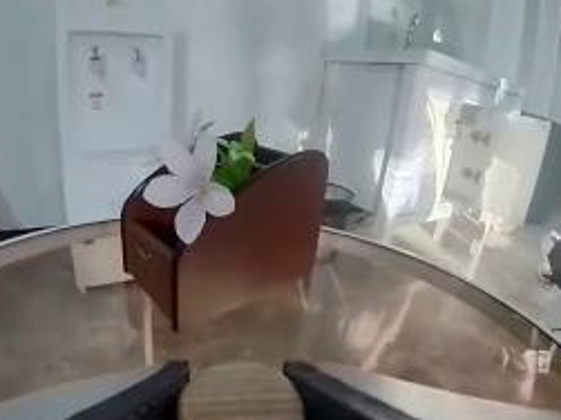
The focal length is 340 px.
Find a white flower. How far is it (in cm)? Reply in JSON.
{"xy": [186, 188], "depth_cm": 23.0}
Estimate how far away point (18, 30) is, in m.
0.923
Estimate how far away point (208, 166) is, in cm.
23.0
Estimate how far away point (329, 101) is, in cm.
143.1
